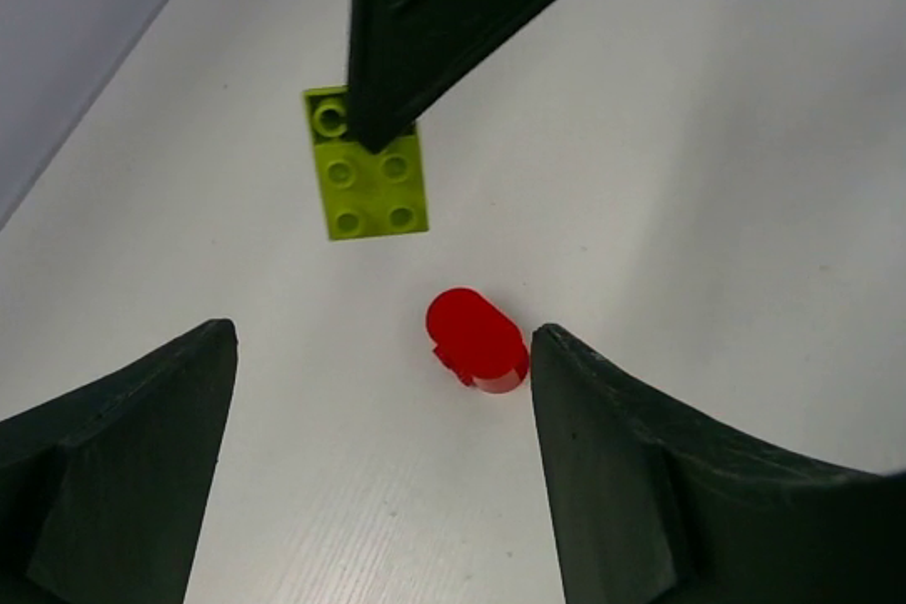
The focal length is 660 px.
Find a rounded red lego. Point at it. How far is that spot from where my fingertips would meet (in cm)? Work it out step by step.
Where the fingertips would meet: pixel (377, 336), depth ≈ 14.9 cm
Rounded red lego: pixel (481, 347), depth ≈ 36.3 cm
Forward = object depth - fingertip depth = 36.3 - 14.9 = 21.4 cm
Right of the fingertips ≈ 5.0 cm
Down from the fingertips ≈ 3.0 cm
Total distance = sqrt(forward^2 + right^2 + down^2) = sqrt(21.4^2 + 5.0^2 + 3.0^2) = 22.2 cm
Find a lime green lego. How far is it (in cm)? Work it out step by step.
Location: (372, 194)
Edge pixels: (318, 169), (420, 151)
Span in the image = sqrt((420 - 318)^2 + (169 - 151)^2) = 104 px
Physical span ≈ 3.0 cm
Depth = focal length * physical span / span in the image = 660 * 3.0 / 104 = 19.0 cm
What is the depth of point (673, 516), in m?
0.069
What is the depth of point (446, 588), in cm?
34.2
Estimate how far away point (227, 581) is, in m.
0.375
